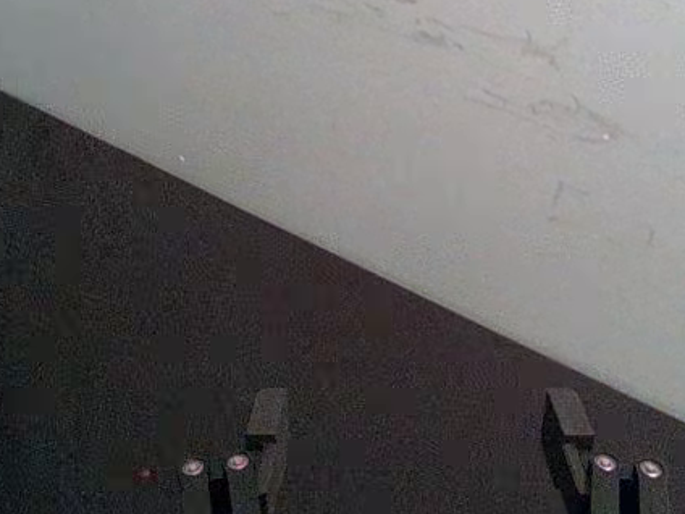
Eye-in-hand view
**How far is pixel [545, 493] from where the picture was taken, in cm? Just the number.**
33.4

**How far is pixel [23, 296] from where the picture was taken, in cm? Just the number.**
33.2

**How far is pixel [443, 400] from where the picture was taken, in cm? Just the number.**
36.5

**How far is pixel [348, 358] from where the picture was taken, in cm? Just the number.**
37.0

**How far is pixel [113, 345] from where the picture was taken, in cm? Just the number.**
32.5

